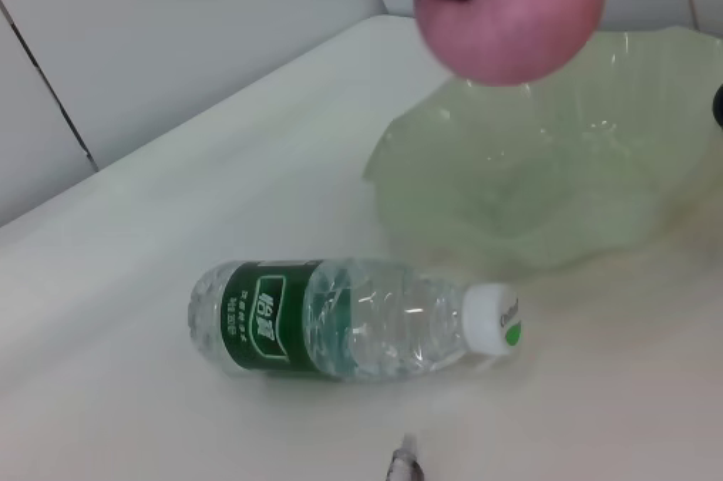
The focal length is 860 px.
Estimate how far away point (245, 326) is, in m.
0.449
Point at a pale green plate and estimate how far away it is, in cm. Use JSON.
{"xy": [550, 172], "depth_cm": 54.1}
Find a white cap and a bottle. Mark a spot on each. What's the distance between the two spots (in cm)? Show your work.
White cap: at (490, 310), depth ≈ 39.0 cm
Bottle: at (347, 319), depth ≈ 41.8 cm
Difference across the image ≈ 6.2 cm
Depth difference = 41.8 − 39.0 = 2.8 cm
Total distance = √(difference across the image² + depth difference²) = √(6.2² + 2.8²) = 6.8 cm
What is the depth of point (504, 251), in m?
0.432
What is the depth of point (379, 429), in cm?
41.2
